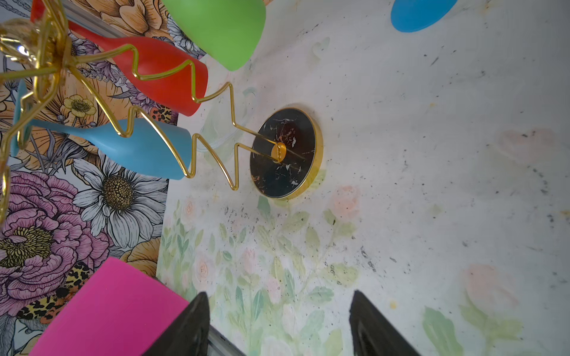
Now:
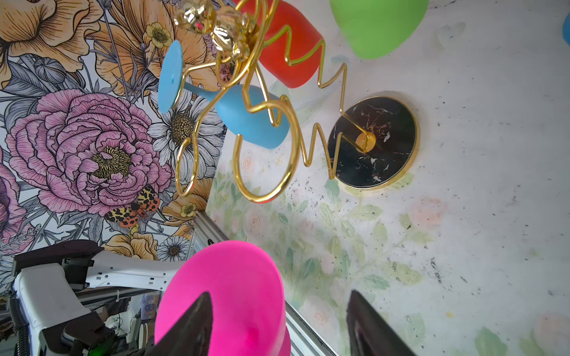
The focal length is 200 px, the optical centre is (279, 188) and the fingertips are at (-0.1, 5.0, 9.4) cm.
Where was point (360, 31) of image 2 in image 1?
[211, 42]
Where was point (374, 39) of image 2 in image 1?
[227, 47]
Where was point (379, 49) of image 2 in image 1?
[239, 56]
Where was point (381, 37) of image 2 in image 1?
[235, 44]
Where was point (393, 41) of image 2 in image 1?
[247, 45]
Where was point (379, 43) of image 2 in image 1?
[236, 49]
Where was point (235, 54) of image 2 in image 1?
[33, 61]
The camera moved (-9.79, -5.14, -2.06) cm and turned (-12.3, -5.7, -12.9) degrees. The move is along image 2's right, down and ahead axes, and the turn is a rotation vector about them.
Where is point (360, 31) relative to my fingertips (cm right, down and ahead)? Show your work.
Match in image 1: (211, 42)
Lens distortion: small
Without the rotation = (211, 42) rotated by (12.3, 5.7, 12.9) degrees = (266, -45)
Shift in x = 266 - 360 = -94 px
Pixels from centre = 266 - 279 = -13 px
Depth = (focal length * move right - pixels from centre * move ahead) / shift = (200 * (-9.79) - (-13) * (-2.06)) / (-94) = (-1958 - 26.78) / (-94) = -1984.78 / (-94) = 21.1 cm
Right of the camera: about 8.6 cm
Down from the camera: about -15.5 cm
Offset = (right, down, depth) - fingertips = (8.6, -15.5, 21.1) - (-0.1, 5.0, 9.4) = (8.7, -20.5, 11.7) cm
Between the fingers? no
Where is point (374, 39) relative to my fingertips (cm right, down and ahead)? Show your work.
Match in image 1: (227, 47)
Lens distortion: small
Without the rotation = (227, 47) rotated by (12.3, 5.7, 12.9) degrees = (283, -35)
Shift in x = 283 - 374 = -91 px
Pixels from centre = 283 - 279 = 4 px
Depth = (focal length * move right - pixels from centre * move ahead) / shift = (200 * (-9.79) - 4 * (-2.06)) / (-91) = (-1958 - (-8.24)) / (-91) = -1949.76 / (-91) = 21.4 cm
Right of the camera: about 10.2 cm
Down from the camera: about -15.0 cm
Offset = (right, down, depth) - fingertips = (10.2, -15.0, 21.4) - (-0.1, 5.0, 9.4) = (10.3, -20.0, 12.0) cm
Between the fingers? no
